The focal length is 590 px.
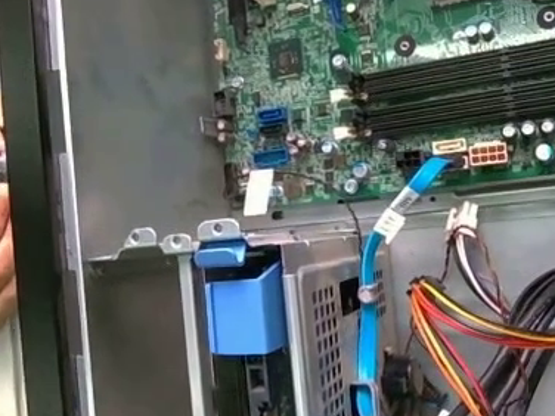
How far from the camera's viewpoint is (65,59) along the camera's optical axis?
228 millimetres

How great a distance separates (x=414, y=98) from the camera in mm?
316

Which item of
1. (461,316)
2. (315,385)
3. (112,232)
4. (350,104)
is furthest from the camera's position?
(350,104)

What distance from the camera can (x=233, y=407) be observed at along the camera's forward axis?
0.21m

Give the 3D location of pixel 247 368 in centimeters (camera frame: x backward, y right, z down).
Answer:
(-20.8, -1.1, 5.7)

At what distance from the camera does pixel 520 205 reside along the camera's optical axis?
0.30m

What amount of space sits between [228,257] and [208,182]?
0.16m

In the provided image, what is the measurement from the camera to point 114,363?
264mm

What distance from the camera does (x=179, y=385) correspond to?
0.31 m

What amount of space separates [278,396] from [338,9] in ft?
0.71

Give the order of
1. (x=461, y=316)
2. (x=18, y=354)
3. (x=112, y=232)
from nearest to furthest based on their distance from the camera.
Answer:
(x=461, y=316), (x=112, y=232), (x=18, y=354)

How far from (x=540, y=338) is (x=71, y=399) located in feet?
0.62

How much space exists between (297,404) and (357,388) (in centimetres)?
5.9

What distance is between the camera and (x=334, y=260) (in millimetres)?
254

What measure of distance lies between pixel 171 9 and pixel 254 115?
3.02 inches

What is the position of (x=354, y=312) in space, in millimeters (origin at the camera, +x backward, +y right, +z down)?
(-269, 36, 48)

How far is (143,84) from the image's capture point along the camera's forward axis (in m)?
0.31

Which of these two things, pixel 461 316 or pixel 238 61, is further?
pixel 238 61

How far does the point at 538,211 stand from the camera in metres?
0.30

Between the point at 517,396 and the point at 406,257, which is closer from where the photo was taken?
the point at 517,396

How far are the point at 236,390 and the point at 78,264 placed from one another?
0.08 meters

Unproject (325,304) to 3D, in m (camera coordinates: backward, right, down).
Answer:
(-0.237, 0.020, 0.039)

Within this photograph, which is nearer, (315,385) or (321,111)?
(315,385)
